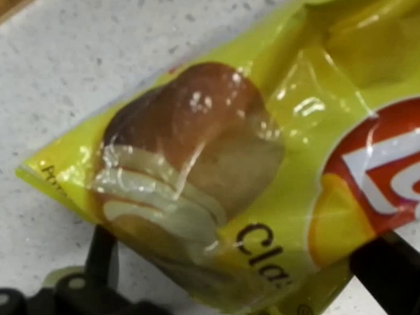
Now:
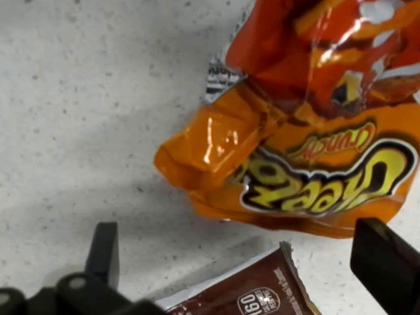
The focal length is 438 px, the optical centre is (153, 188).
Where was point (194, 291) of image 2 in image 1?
out of view
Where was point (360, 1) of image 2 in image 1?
out of view
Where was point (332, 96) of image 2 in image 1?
out of view
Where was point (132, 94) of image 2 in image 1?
out of view
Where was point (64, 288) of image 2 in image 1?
on the gripper
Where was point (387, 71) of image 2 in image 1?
out of view
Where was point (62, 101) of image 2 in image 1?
out of view
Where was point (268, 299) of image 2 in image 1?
out of view
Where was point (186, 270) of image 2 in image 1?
out of view
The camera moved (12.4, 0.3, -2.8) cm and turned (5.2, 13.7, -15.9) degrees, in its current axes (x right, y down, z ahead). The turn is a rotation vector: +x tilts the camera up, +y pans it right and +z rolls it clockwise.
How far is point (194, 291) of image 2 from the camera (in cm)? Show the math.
In image 1: out of view, so can't triangulate
Estimated depth ~ 21.1 cm
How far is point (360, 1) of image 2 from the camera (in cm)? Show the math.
In image 1: out of view, so can't triangulate
Estimated depth ~ 11.1 cm
